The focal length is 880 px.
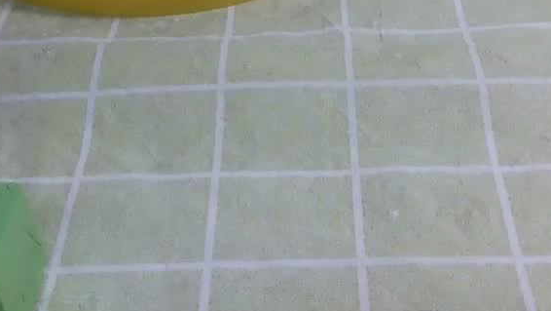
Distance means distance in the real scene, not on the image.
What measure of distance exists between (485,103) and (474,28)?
0.161 ft

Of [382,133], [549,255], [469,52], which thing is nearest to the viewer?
[549,255]

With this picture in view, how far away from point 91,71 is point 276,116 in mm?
80

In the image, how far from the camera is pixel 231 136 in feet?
1.061

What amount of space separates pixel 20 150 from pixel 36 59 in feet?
0.178

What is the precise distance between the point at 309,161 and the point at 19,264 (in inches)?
4.18

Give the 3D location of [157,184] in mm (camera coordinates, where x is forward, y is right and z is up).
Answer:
(308, -41, -10)

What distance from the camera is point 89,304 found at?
0.272 m

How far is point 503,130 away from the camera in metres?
0.320

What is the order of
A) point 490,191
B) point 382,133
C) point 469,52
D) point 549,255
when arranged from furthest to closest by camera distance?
point 469,52 → point 382,133 → point 490,191 → point 549,255

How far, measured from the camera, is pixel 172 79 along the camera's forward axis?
0.349 m

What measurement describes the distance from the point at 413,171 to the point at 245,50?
0.311ft

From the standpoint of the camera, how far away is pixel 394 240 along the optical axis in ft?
0.933

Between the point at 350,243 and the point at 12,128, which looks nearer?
the point at 350,243

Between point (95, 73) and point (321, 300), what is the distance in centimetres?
14.4

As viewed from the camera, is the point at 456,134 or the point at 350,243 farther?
the point at 456,134

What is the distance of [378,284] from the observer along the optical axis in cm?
27.2

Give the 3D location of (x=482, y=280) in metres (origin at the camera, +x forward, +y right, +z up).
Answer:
(0.271, 0.064, -0.038)

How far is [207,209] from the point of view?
29.9cm

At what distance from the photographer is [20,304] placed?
259mm

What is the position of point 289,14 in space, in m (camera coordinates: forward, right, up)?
(0.380, 0.006, 0.061)

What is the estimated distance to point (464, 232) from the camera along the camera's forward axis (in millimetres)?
285

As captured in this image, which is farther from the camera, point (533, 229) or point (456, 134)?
point (456, 134)
